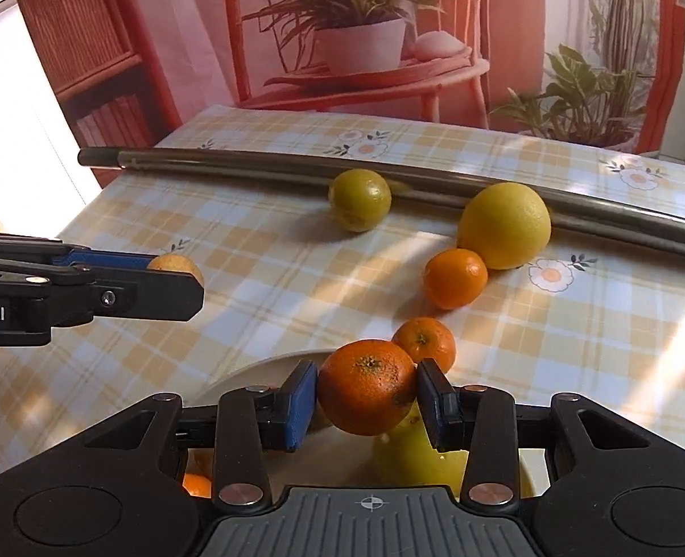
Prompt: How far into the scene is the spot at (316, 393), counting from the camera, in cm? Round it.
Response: Roughly 13 centimetres.

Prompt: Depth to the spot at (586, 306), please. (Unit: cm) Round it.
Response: Roughly 24 centimetres.

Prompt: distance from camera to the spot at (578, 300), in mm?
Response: Roughly 240 millimetres.

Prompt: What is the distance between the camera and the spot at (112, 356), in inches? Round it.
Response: Roughly 11 inches.

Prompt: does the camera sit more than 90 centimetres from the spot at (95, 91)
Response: No.

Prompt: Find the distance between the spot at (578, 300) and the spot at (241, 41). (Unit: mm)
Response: Roughly 581 millimetres.

